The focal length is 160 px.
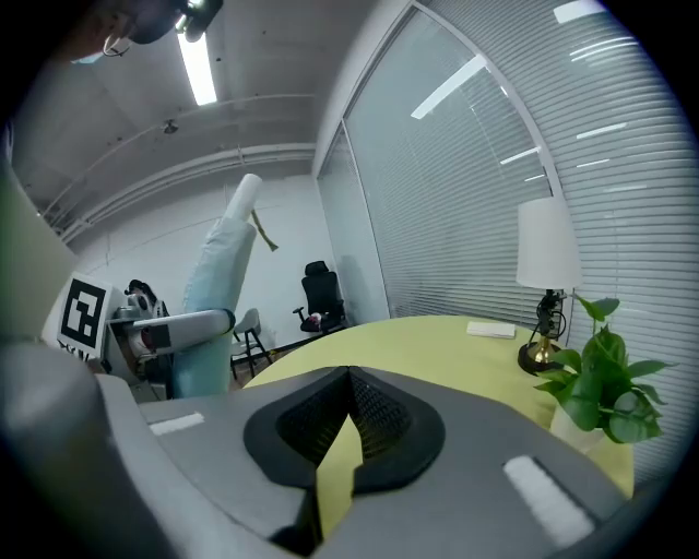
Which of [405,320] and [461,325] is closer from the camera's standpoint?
[461,325]

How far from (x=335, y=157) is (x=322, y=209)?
851mm

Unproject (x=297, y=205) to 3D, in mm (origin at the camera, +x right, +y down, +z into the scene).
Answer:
(-760, -1084, 2211)

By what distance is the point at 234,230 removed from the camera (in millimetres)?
161

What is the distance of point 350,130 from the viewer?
1106mm

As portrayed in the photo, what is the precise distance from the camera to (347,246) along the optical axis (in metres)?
1.75

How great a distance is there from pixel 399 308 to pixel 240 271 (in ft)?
3.70

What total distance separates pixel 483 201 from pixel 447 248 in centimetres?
26.3

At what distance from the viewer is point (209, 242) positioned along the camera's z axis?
0.15 meters

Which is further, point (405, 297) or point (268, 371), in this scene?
point (405, 297)

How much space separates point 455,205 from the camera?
59.9 centimetres

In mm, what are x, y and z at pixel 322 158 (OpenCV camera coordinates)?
(-335, -1490, 1738)

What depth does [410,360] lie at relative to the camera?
0.45m

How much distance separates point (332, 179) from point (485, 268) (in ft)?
5.63

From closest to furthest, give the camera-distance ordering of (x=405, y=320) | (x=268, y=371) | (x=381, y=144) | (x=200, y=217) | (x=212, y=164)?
(x=268, y=371) < (x=405, y=320) < (x=381, y=144) < (x=212, y=164) < (x=200, y=217)

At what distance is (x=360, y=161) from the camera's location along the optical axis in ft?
3.65

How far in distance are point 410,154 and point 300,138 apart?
2296mm

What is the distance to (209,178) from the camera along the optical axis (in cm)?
177.1

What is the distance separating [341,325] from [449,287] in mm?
1898

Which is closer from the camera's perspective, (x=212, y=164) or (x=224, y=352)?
(x=224, y=352)

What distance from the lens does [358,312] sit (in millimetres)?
1913

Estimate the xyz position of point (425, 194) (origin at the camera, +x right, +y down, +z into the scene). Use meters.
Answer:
(0.372, -0.426, 0.724)

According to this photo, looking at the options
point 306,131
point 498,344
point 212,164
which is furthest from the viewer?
point 306,131
